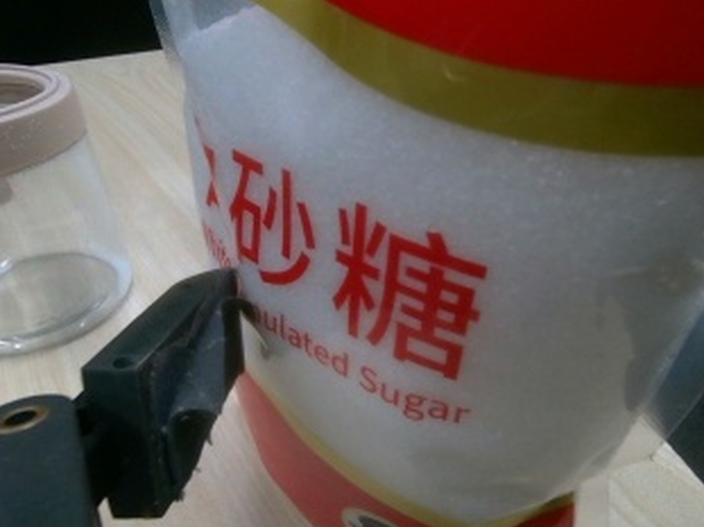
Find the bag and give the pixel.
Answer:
(490, 272)

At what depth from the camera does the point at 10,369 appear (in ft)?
0.651

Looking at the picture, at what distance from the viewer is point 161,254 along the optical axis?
0.263 m

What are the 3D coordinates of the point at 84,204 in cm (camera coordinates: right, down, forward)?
(-10.6, -2.3, 20.1)

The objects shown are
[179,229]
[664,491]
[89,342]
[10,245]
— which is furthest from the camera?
[179,229]

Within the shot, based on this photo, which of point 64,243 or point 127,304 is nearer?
point 64,243

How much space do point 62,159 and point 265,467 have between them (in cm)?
13.1

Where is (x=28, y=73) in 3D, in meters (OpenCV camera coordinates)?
(-0.127, -0.075, 0.199)

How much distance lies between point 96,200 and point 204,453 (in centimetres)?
11.4

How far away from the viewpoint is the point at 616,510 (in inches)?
5.89

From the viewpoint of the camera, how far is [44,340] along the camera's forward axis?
0.204m

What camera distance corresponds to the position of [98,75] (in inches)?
20.39

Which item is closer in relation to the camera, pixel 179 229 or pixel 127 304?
pixel 127 304

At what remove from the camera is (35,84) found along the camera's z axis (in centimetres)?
19.7

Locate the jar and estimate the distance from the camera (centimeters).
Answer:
(3, 204), 17.5 centimeters

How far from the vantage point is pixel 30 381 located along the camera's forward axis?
0.636 feet

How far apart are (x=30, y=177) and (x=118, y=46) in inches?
22.95

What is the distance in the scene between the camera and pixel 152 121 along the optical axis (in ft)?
1.376
